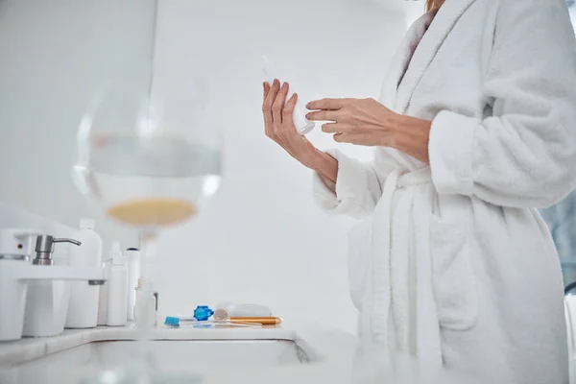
1. How long is the white sink basin seen at [176, 354] from one end to the other?
45.1 cm.
2. Can you tell how far the white sink basin seen at [176, 354] is from the camera?
105.1 cm.
